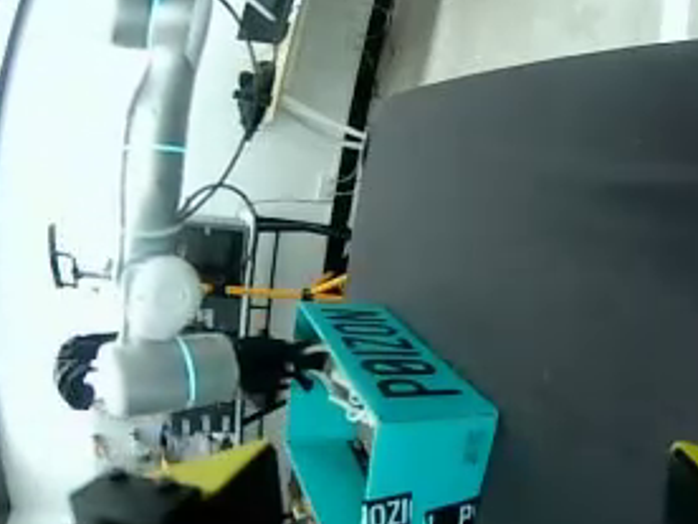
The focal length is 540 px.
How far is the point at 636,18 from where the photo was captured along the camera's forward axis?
133.4 cm

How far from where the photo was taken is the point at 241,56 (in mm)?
3067

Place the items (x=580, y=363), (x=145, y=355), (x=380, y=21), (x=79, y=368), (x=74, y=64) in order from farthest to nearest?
(x=380, y=21) → (x=74, y=64) → (x=79, y=368) → (x=145, y=355) → (x=580, y=363)

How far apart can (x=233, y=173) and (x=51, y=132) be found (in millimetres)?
1226

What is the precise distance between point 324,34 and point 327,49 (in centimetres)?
10.6

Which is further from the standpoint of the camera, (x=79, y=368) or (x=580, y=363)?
(x=79, y=368)

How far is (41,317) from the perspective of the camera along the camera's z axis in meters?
3.033

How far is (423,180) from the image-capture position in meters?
0.860

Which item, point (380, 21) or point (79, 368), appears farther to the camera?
point (380, 21)

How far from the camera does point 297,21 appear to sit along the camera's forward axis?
265.8 centimetres

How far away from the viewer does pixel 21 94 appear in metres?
2.743

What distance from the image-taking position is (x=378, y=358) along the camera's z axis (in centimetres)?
70.7

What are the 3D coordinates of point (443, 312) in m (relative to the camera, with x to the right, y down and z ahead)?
(0.134, 0.072, 0.748)

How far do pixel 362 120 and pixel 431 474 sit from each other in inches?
123.37

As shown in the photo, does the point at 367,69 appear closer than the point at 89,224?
No

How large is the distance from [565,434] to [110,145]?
311.7 cm

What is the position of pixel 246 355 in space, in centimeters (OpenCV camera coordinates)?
(-15.1, 13.3, 75.4)

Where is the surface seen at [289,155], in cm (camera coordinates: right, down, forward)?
(-38.7, -66.2, 331.1)

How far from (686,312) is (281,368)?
0.570 meters

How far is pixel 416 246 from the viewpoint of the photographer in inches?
33.84

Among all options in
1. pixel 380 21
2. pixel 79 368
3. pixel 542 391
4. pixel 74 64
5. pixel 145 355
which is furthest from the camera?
pixel 380 21

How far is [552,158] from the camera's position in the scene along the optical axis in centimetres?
55.0

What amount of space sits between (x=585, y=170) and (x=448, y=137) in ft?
1.037
